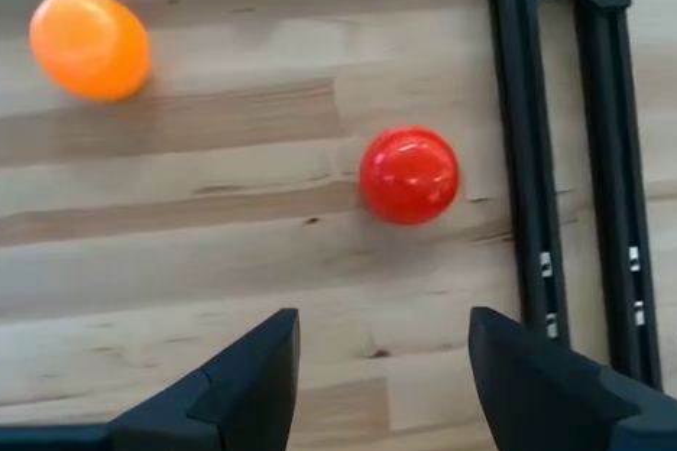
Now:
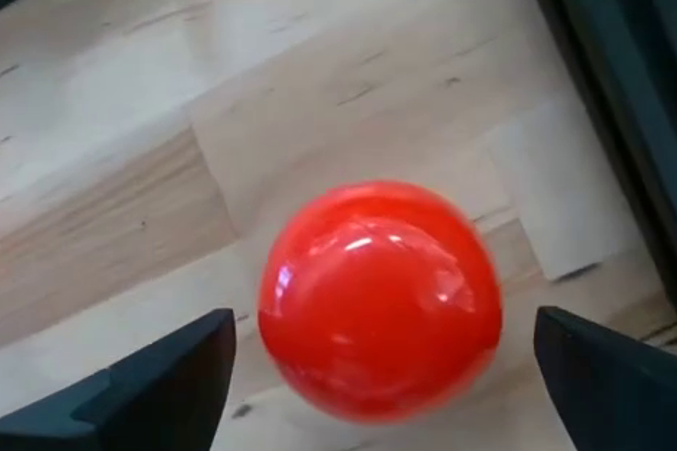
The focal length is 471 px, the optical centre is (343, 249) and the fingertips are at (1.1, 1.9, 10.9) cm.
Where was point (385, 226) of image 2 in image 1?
[429, 142]
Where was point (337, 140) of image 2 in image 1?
[399, 109]
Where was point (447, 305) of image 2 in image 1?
[442, 178]
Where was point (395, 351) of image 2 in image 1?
[420, 189]
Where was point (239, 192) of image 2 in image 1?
[347, 115]
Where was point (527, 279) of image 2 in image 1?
[460, 196]
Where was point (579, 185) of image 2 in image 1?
[491, 164]
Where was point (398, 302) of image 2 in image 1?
[427, 171]
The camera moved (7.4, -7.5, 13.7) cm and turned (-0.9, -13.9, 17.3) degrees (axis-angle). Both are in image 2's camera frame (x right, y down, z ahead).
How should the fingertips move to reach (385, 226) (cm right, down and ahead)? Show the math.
Match in image 1: (429, 142)
Lens distortion: small
Without the rotation = (429, 142) rotated by (0.9, 13.9, -17.3) degrees = (513, 86)
Shift in y = 86 - 226 = -140 px
Pixels from centre = 86 - 249 = -163 px
Depth = (focal length · move down - pixels from centre · move ahead) / shift = (471 · (-7.5) - (-163) · 13.7) / (-140) = (-3532.5 - (-2233.1)) / (-140) = -1299.4 / (-140) = 9.3 cm
Right of the camera = (x - centre x) · depth / focal length = (385 - 343) · 9.3 / 471 = 0.8 cm
Down from the camera = (y - centre y) · depth / focal length = (226 - 249) · 9.3 / 471 = -0.5 cm
Offset = (right, down, depth) - fingertips = (0.8, -0.5, 9.3) - (1.1, 1.9, 10.9) = (-0.3, -2.4, -1.6) cm
Between the fingers? no
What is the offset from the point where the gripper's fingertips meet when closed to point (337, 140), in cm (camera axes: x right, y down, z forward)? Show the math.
Match in image 1: (399, 109)
Lens distortion: small
Without the rotation = (399, 109) rotated by (0.9, 13.9, -17.3) degrees = (470, 65)
Shift in x = 470 - 337 = 133 px
Pixels from centre = 470 - 343 = 127 px
Depth = (focal length · move right - pixels from centre · move ahead) / shift = (471 · 7.4 - 127 · 13.7) / 133 = (3485.4 - 1739.9) / 133 = 1745.5 / 133 = 13.1 cm
Right of the camera = (x - centre x) · depth / focal length = (337 - 343) · 13.1 / 471 = -0.2 cm
Down from the camera = (y - centre y) · depth / focal length = (140 - 249) · 13.1 / 471 = -3.0 cm
Offset = (right, down, depth) - fingertips = (-0.2, -3.0, 13.1) - (1.1, 1.9, 10.9) = (-1.3, -4.9, 2.2) cm
Between the fingers? no
